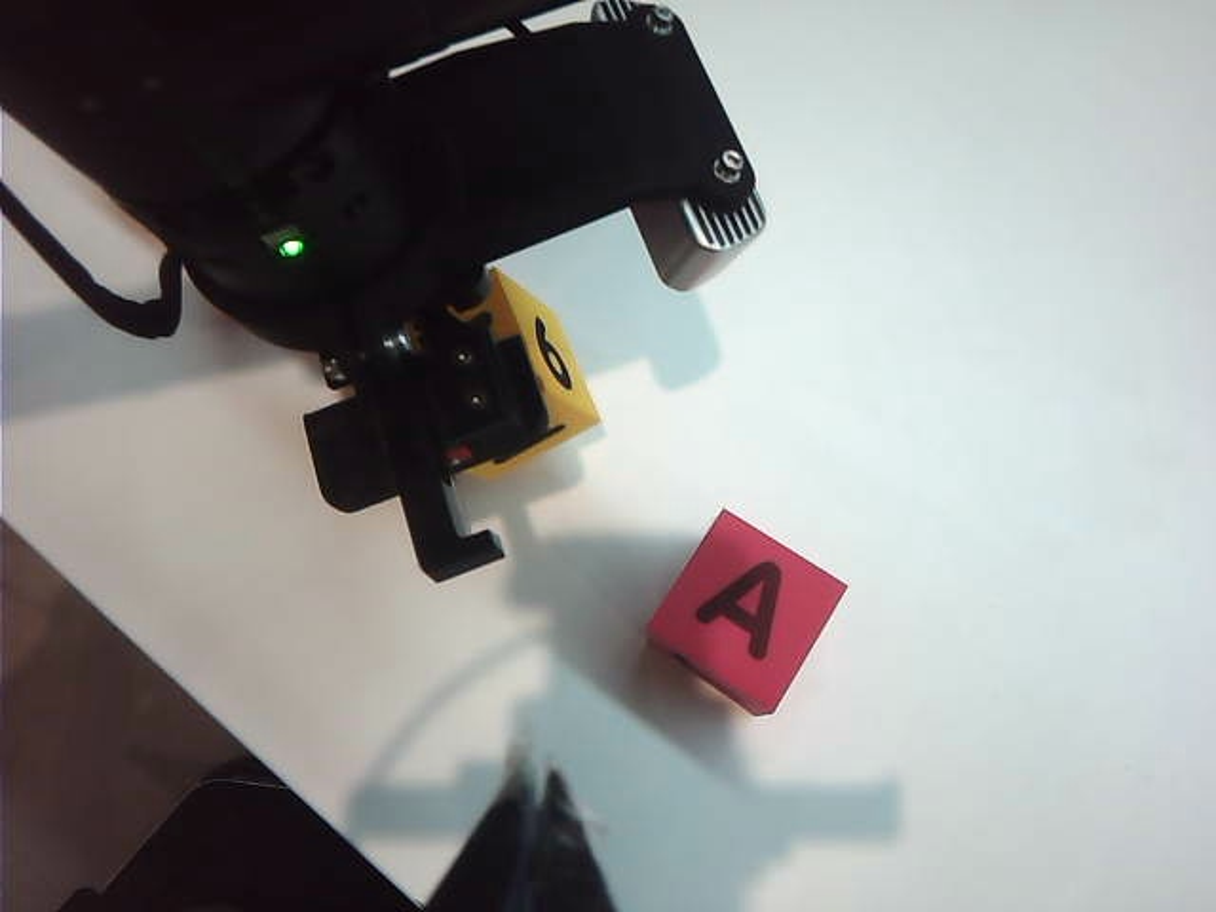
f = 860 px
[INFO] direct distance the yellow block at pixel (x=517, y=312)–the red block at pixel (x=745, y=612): 13 cm
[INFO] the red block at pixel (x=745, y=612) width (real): 5 cm
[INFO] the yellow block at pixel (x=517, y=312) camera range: 28 cm
